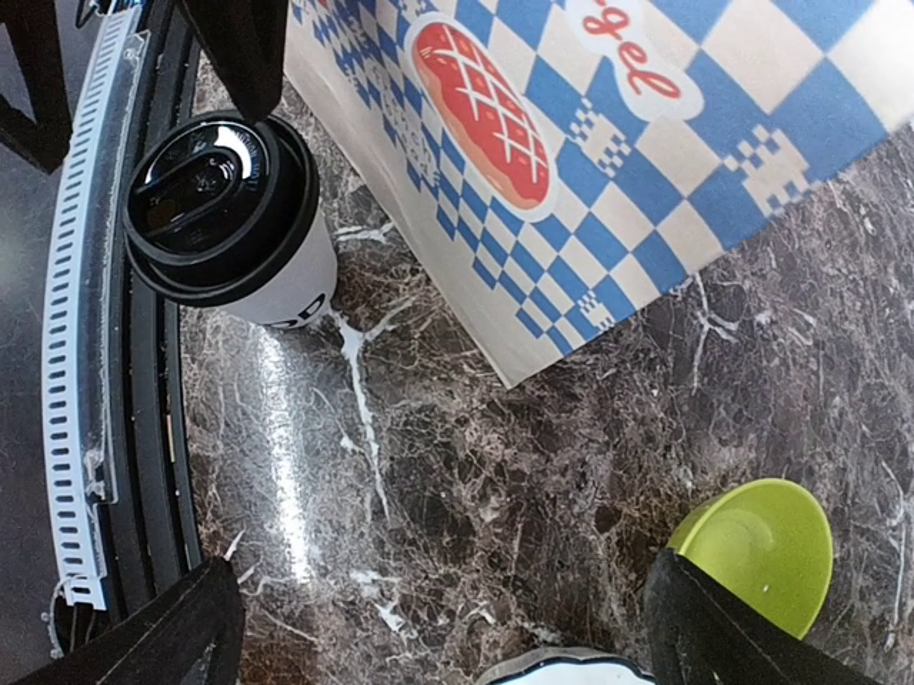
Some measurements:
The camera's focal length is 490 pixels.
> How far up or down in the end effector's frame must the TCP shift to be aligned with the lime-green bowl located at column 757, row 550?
Move 12.9 cm down.
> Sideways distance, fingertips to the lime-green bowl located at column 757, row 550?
19.1 cm right.
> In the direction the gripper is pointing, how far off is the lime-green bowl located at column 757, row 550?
Roughly 9.9 cm ahead of the tips.
